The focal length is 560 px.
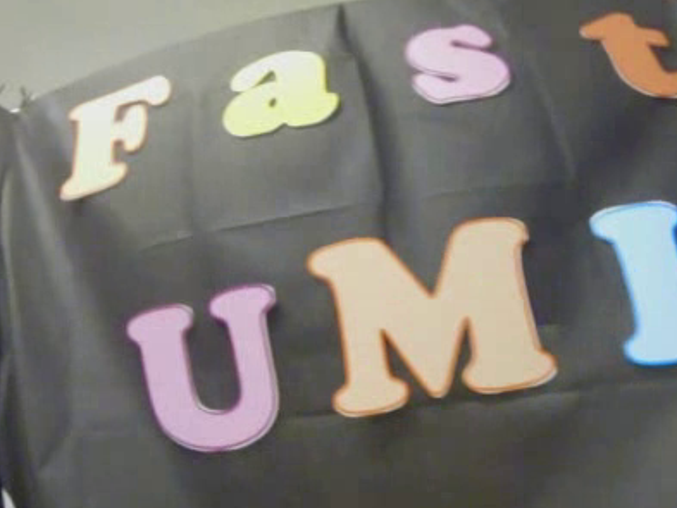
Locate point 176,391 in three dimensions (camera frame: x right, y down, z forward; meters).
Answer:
(-0.318, 0.297, 1.037)

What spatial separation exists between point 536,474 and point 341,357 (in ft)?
1.338

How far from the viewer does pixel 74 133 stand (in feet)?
4.412

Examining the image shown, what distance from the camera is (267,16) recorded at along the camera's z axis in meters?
1.409

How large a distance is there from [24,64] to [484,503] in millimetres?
1920

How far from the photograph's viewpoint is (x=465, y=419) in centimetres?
88.1

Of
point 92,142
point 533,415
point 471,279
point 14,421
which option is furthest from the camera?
point 92,142

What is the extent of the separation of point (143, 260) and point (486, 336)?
71.1cm

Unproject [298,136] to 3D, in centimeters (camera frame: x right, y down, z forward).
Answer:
(-7.9, -28.9, 117.3)

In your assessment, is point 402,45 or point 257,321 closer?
point 257,321

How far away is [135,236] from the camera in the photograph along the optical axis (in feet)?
3.870

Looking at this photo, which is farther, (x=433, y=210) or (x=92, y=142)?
(x=92, y=142)

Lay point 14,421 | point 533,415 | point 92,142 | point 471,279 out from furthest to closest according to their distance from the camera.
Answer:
point 92,142 > point 14,421 > point 471,279 > point 533,415

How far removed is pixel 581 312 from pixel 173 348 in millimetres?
765

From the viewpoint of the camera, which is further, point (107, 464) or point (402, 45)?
point (402, 45)

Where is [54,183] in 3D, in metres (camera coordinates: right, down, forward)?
(-0.689, -0.247, 1.289)

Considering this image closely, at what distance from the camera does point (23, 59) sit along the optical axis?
1.588 meters

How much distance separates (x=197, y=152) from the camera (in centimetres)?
122.1

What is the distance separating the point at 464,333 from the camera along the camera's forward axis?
0.939 metres

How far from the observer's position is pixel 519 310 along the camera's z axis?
92.5 centimetres

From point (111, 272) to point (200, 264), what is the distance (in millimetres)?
219

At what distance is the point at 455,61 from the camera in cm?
116.7

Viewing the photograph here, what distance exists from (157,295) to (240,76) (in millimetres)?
627
